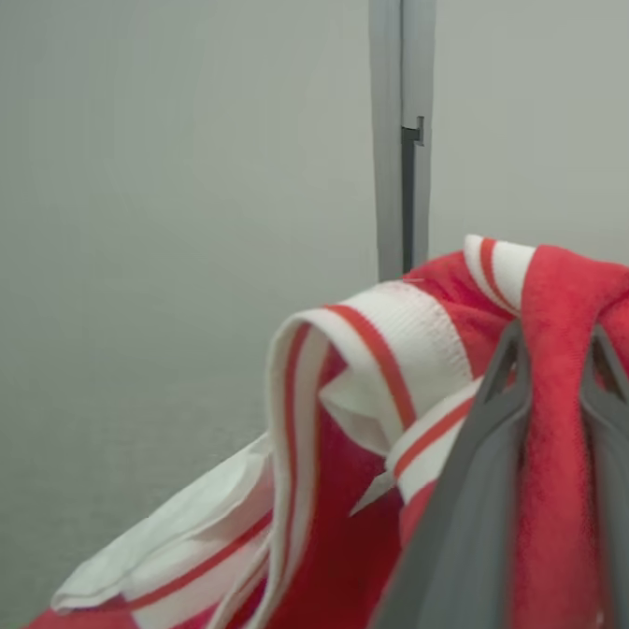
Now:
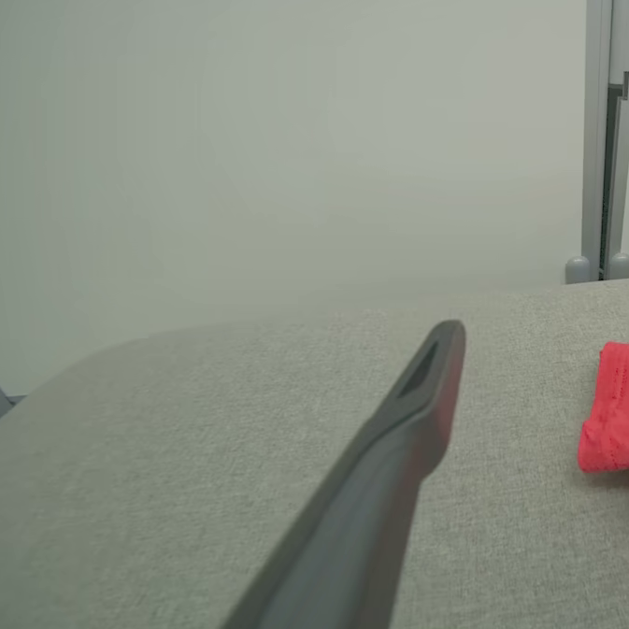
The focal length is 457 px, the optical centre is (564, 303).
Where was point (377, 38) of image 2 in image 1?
[90, 48]
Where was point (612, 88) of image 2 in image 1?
[406, 131]
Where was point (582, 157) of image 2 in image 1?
[374, 203]
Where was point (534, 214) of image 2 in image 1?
[317, 264]
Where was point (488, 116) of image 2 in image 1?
[250, 151]
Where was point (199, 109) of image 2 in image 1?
out of view
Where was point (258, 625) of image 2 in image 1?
on the gripper
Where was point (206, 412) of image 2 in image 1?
out of view
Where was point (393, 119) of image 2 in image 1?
[116, 147]
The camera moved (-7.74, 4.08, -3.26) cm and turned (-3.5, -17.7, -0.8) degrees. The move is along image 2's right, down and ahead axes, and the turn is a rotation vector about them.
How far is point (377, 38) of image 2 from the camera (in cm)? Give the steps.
In image 1: (90, 48)
Lens distortion: too large to triangulate
Depth by eye ≈ 52.4 cm
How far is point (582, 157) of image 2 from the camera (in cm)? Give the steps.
In image 1: (374, 203)
Lens distortion: small
Corrected for the turn = (374, 203) rotated by (3.5, 17.7, 0.8) degrees = (525, 180)
Shift in x = 525 - 582 = -57 px
Pixels from centre = 525 - 564 = -39 px
Depth = (focal length × move right - pixels from centre × move ahead) / shift = (457 × (-7.74) - (-39) × (-3.26)) / (-57) = (-3537.18 - 127.14) / (-57) = -3664.32 / (-57) = 64.3 cm
